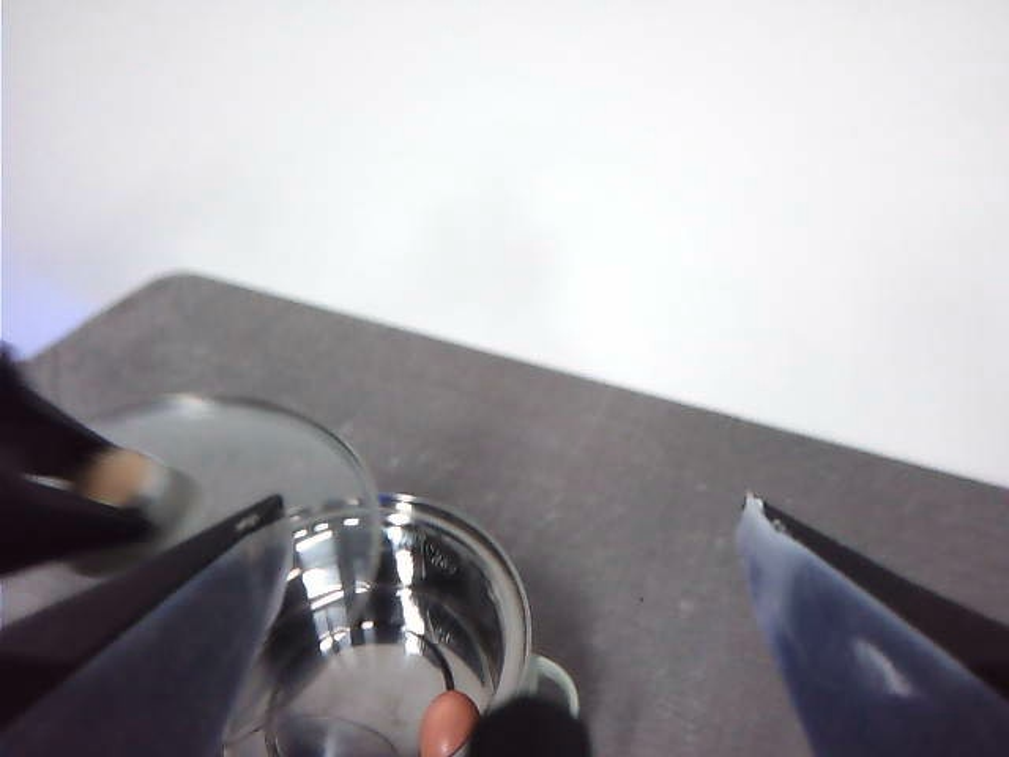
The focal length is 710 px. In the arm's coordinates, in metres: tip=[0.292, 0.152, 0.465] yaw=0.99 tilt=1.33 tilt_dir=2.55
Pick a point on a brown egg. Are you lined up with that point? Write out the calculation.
Brown egg: at (450, 718)
Spot straight below the gripper: (495, 708)
Gap right in the picture ≈ -0.017 m
Gap up in the picture ≈ 0.159 m
Picture right, in the arm's axes = (cos(yaw), sin(yaw)) = (cos(0.99), sin(0.99)) = (0.549, 0.836)
Picture up, in the arm's axes = (-sin(yaw), cos(yaw)) = (-0.836, 0.549)
Move = gap right × picture right + gap up × picture up = -0.017 × (0.549, 0.836) + 0.159 × (-0.836, 0.549) = (-0.142, 0.073) m
New position = tip + move = (0.292, 0.152) + (-0.142, 0.073) = (0.150, 0.225) m
Distance to move = √((-0.142)² + 0.073²) = 0.160 m
Lined up (within 0.02 m)? 0.160 ≥ 0.02, so no
